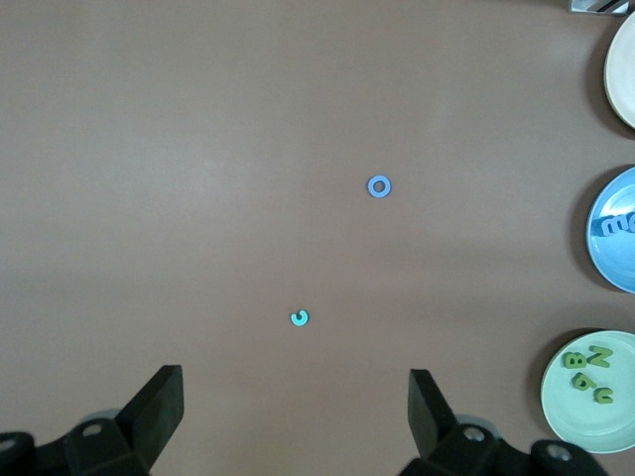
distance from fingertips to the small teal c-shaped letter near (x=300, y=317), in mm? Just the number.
441
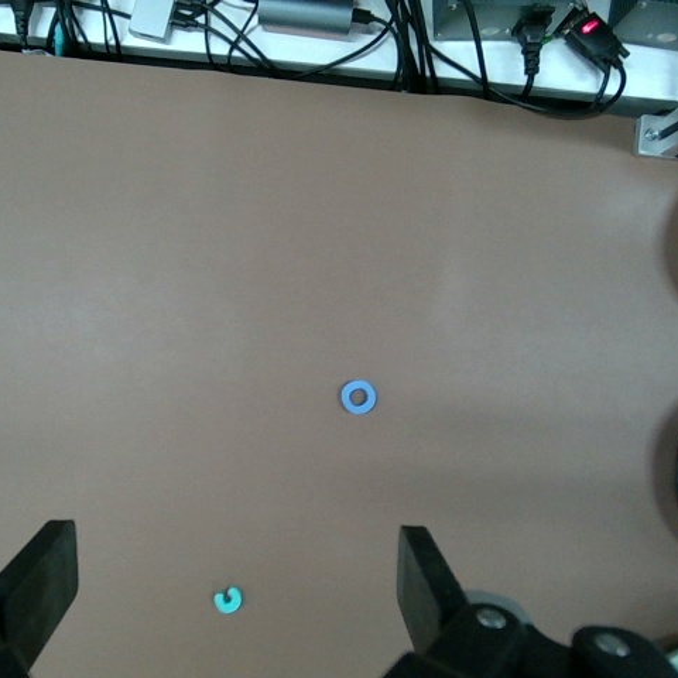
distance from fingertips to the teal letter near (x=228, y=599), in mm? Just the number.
416
